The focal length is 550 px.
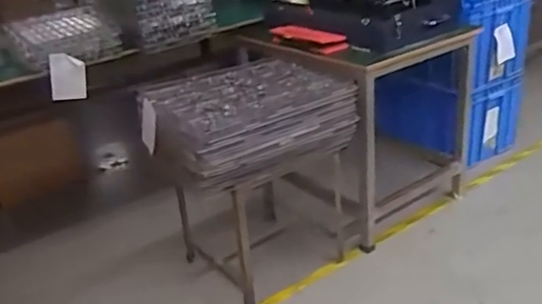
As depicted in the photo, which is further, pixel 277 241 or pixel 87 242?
pixel 87 242

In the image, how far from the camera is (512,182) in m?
2.300

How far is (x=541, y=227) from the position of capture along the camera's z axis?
7.085 ft

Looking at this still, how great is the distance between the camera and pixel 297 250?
6.517 ft

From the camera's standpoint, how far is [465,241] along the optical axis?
81.60 inches

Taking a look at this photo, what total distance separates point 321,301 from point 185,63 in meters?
1.585

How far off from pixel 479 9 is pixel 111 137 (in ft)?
5.788

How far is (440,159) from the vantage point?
2264 millimetres

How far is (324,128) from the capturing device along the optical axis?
1.626 metres

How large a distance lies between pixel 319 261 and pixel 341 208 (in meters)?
0.257

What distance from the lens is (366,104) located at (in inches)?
65.10

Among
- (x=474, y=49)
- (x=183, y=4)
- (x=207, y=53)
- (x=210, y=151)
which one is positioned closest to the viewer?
(x=210, y=151)

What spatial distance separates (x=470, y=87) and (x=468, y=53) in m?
0.158

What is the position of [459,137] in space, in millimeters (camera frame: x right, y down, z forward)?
(762, -57, 2240)

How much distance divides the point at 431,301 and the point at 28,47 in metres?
1.522

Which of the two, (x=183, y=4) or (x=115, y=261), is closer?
(x=183, y=4)

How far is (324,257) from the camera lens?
1966mm

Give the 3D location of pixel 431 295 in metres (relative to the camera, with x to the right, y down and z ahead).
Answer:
(0.453, 0.405, 1.564)

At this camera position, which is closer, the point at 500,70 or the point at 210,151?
the point at 210,151

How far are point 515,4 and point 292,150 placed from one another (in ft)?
4.174

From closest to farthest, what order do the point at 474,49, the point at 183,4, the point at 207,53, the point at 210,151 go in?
1. the point at 210,151
2. the point at 183,4
3. the point at 474,49
4. the point at 207,53

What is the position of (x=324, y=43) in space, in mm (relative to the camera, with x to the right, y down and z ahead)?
(180, -362, 1850)

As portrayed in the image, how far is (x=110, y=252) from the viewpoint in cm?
219.3
